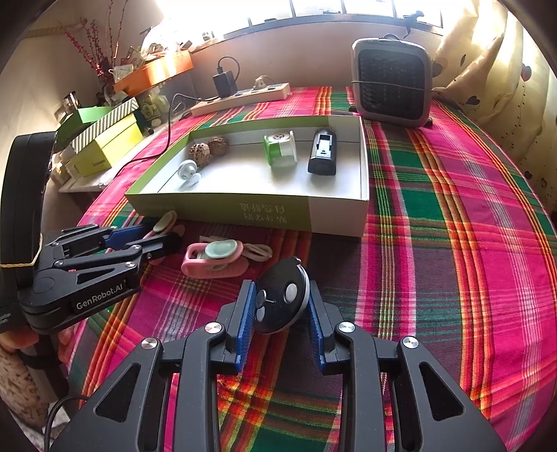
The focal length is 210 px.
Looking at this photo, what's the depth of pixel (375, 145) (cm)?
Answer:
About 22.1 cm.
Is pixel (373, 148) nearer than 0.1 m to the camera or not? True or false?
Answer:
False.
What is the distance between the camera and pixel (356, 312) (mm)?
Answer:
About 114 mm.
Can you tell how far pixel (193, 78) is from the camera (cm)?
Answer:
About 55.6 cm.
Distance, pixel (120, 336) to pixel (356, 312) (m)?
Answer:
About 0.180 m.
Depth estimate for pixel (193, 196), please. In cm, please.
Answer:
About 15.8 cm.
